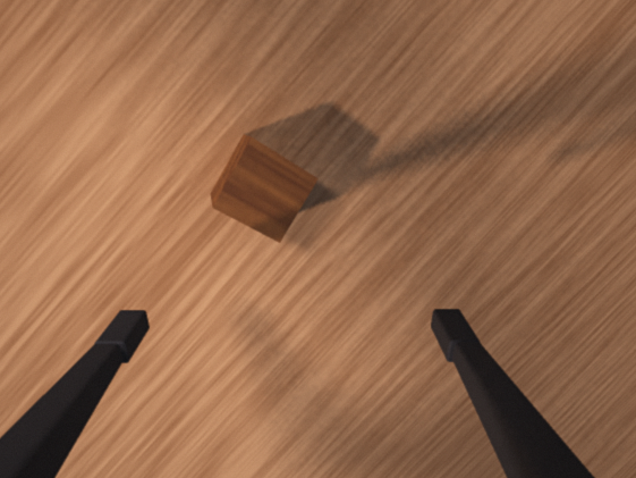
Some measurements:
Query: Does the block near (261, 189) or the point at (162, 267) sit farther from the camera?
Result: The point at (162, 267), it's more distant.
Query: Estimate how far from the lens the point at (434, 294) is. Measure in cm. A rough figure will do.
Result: Maybe 25 centimeters.
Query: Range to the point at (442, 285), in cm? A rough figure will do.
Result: It's roughly 25 centimeters from the lens.
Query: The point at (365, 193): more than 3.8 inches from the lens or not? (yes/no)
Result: yes
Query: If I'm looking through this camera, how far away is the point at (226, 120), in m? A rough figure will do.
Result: 0.19 meters, roughly.
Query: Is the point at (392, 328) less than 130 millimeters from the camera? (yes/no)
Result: no
